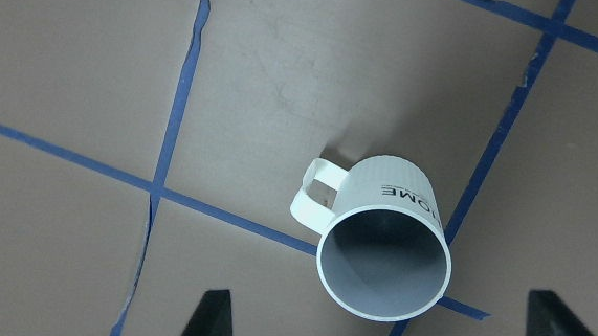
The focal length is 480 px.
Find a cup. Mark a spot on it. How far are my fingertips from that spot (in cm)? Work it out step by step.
Where the fingertips would meet: at (375, 302), depth ≈ 16.0 cm
Cup: at (403, 283), depth ≈ 32.3 cm
Forward = object depth - fingertip depth = 32.3 - 16.0 = 16.3 cm
Right of the fingertips ≈ 3.1 cm
Down from the fingertips ≈ 4.7 cm
Total distance = sqrt(forward^2 + right^2 + down^2) = sqrt(16.3^2 + 3.1^2 + 4.7^2) = 17.2 cm
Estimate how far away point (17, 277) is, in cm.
45.3
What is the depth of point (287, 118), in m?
0.369
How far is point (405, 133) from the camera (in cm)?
36.1
